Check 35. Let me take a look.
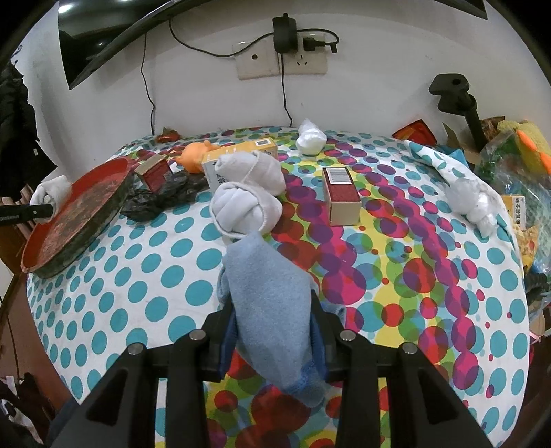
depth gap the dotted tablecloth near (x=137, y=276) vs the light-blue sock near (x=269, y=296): 0.079 meters
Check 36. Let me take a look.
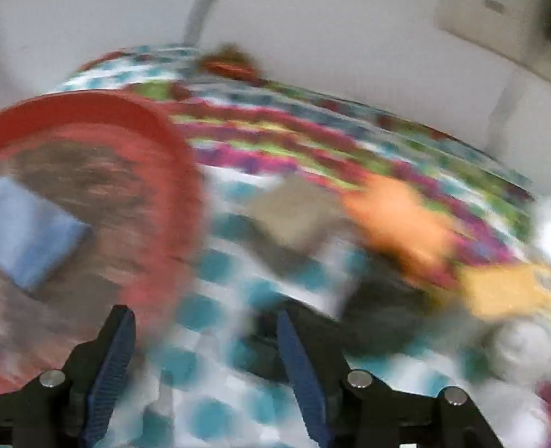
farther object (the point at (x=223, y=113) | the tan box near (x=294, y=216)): the point at (x=223, y=113)
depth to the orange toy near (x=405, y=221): 0.204 meters
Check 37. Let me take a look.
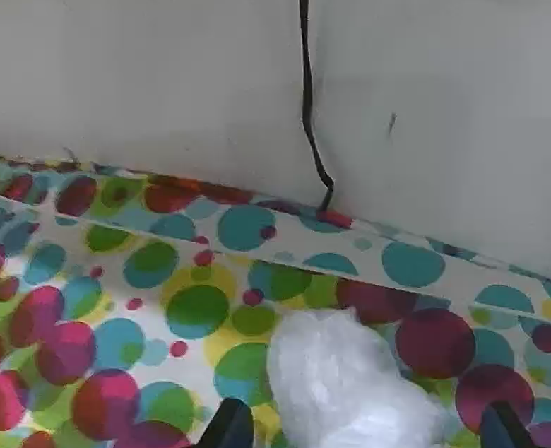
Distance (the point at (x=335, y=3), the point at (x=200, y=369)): 0.152 meters
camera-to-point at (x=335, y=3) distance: 0.152 meters
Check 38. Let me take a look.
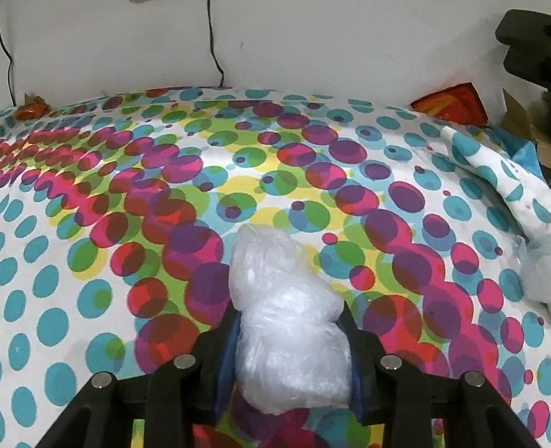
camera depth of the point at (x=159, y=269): 0.143 meters
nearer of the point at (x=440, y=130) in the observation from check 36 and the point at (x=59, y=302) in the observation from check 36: the point at (x=59, y=302) in the observation from check 36
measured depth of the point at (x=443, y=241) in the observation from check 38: 0.154 meters
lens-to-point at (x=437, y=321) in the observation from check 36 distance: 0.189 meters
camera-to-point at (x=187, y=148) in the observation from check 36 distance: 0.232 meters
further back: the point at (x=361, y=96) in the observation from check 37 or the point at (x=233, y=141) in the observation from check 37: the point at (x=233, y=141) in the observation from check 37
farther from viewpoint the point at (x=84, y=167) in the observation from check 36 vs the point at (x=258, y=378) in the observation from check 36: the point at (x=84, y=167) in the observation from check 36
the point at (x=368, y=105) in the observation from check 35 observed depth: 0.302 meters
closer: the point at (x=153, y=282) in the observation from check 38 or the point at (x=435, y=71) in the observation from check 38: the point at (x=153, y=282) in the observation from check 38
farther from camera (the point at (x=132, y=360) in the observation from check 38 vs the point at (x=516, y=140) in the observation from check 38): the point at (x=516, y=140) in the observation from check 38
